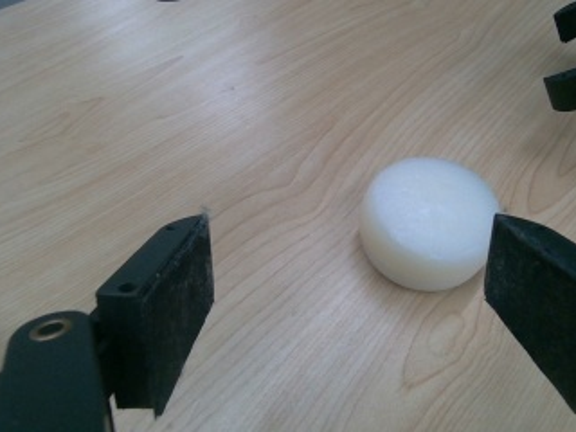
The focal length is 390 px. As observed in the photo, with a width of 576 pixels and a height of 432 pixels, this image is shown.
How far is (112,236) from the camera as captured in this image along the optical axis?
8.69 inches

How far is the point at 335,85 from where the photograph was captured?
29.0 cm

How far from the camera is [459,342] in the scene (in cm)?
17.6

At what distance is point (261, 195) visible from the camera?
23.2cm

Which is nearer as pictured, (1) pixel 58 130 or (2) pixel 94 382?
(2) pixel 94 382

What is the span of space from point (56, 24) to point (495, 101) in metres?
0.377

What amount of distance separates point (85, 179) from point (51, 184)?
0.020 m

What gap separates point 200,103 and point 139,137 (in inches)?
1.96

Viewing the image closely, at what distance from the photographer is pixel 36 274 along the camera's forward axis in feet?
0.687

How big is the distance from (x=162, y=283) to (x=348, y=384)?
0.123m

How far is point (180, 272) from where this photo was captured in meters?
0.082

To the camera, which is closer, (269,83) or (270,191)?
(270,191)

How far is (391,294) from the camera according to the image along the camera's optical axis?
19.2cm

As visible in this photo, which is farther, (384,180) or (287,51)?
(287,51)

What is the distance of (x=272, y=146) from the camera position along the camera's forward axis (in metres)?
0.255

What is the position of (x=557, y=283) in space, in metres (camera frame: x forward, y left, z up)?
(0.072, -0.052, -0.013)

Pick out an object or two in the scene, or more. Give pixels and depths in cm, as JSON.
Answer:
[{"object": "puck", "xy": [427, 222], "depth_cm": 17.2}]

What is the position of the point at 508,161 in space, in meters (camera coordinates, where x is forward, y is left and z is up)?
(0.239, -0.139, 0.035)
